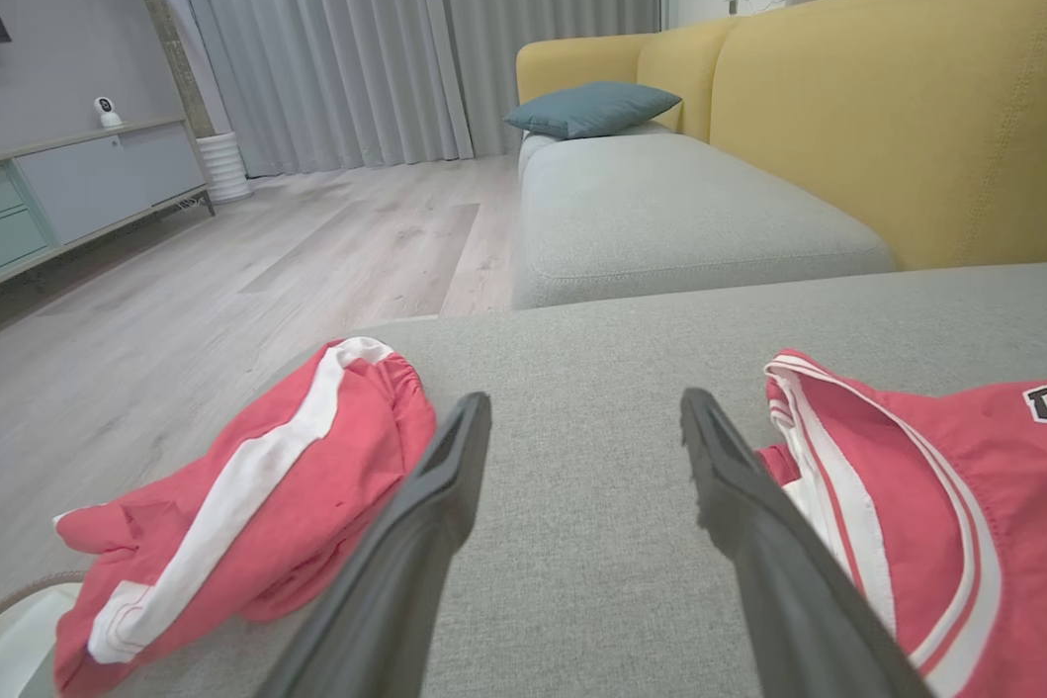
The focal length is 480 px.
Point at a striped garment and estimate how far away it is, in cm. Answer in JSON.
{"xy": [246, 509], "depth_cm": 21.9}
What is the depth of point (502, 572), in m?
0.24
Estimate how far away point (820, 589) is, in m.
0.06
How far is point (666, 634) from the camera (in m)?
0.21
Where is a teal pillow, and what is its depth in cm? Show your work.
Pixel: (588, 107)
Endpoints: (505, 118), (680, 101)
Size in the image = √((680 - 505)² + (118 - 101)²) = 176 px
Physical size ≈ 64.4 cm
Distance = focal length × physical size / size in the image = 480 × 64.4 / 176 = 175.6 cm
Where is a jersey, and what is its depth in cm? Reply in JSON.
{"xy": [988, 520], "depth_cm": 20.5}
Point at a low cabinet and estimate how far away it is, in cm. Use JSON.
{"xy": [59, 193], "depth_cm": 166.6}
